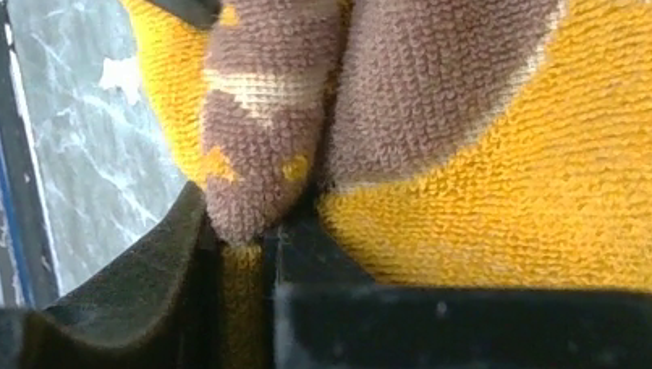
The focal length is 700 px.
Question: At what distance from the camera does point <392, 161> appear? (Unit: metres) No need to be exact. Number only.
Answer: 0.10

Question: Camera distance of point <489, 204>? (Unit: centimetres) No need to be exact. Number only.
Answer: 10

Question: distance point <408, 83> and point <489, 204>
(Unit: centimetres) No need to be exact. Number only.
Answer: 2

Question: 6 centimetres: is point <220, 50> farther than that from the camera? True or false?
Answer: true

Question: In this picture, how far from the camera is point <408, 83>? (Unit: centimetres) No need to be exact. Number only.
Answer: 10

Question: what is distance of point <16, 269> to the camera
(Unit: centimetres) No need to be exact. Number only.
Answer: 39

